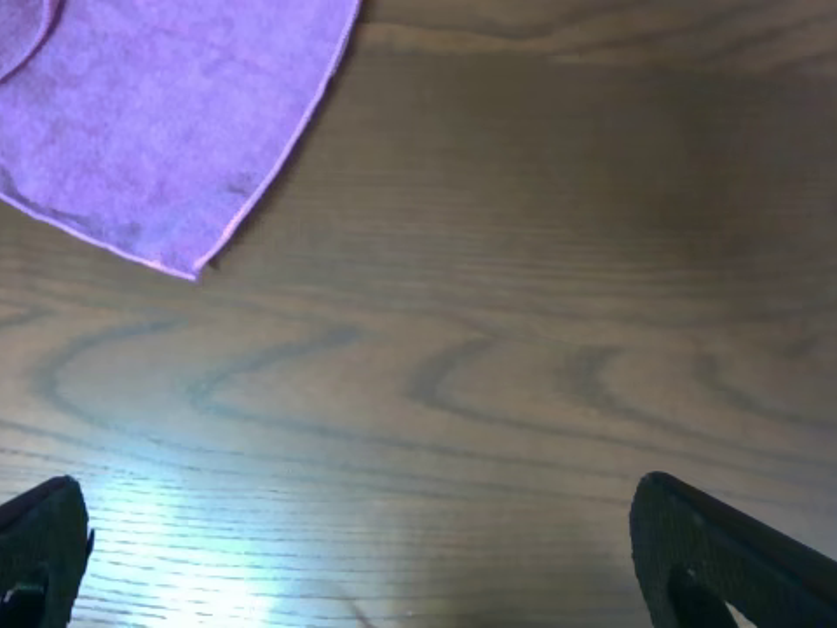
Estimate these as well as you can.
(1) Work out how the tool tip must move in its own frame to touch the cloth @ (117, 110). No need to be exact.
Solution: left 0.15 metres, up 0.04 metres, forward 0.31 metres
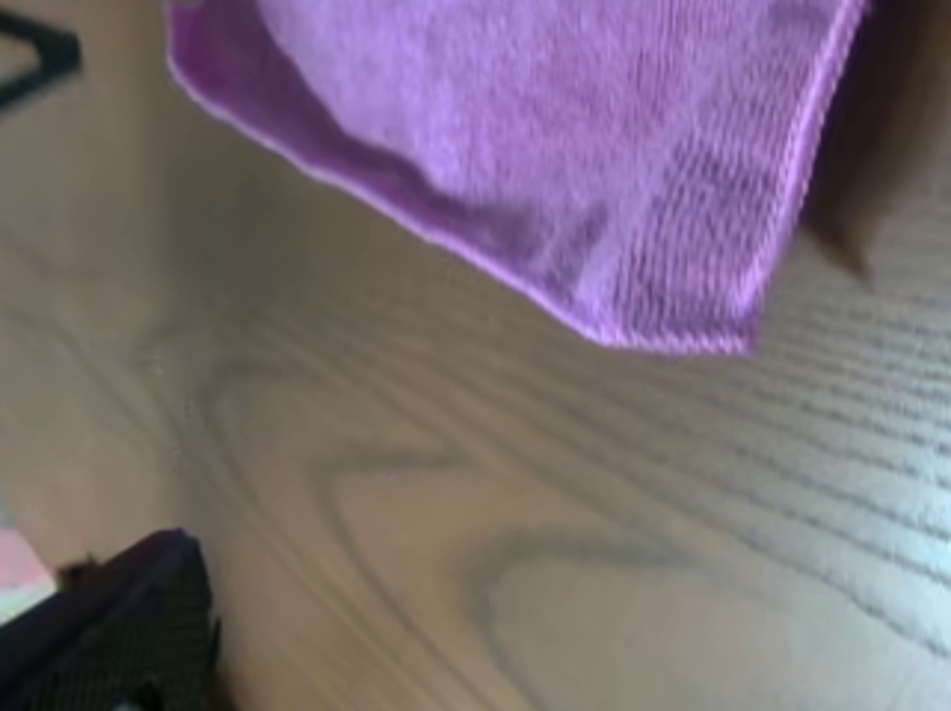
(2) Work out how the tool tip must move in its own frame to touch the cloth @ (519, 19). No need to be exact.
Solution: left 0.01 metres, up 0.02 metres, forward 0.17 metres
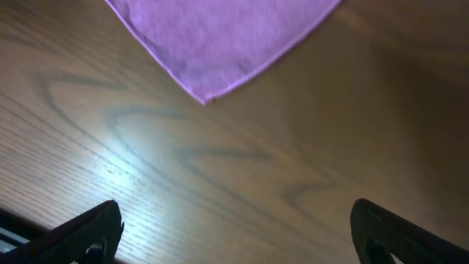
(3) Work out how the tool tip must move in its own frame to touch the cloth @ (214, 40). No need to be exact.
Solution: left 0.02 metres, up 0.05 metres, forward 0.23 metres
